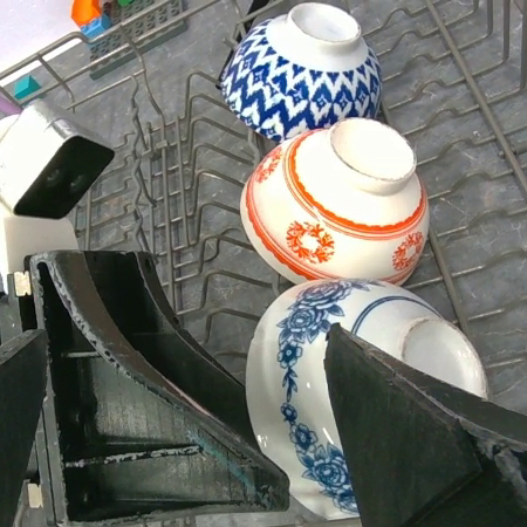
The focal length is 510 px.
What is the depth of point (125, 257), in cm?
23.6
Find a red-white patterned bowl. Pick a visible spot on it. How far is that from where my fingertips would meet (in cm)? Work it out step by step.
Where the fingertips would meet: pixel (185, 339), depth: about 15.0 cm
Red-white patterned bowl: pixel (333, 193), depth: about 25.8 cm
Forward = object depth - fingertip depth = 25.8 - 15.0 = 10.8 cm
Right of the fingertips: about 7.4 cm
Down from the fingertips: about -6.2 cm
Total distance = sqrt(forward^2 + right^2 + down^2) = sqrt(10.8^2 + 7.4^2 + (-6.2)^2) = 14.5 cm
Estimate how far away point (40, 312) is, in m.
0.178
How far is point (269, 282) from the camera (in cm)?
35.3
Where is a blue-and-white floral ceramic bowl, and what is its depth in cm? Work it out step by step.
Position in the image: (301, 73)
Opposite edges: (221, 91), (371, 51)
Size in the image = sqrt((371 - 221)^2 + (91 - 51)^2) = 155 px
Real size: about 9.9 cm
Depth = focal length * real size / size in the image = 510 * 9.9 / 155 = 32.6 cm
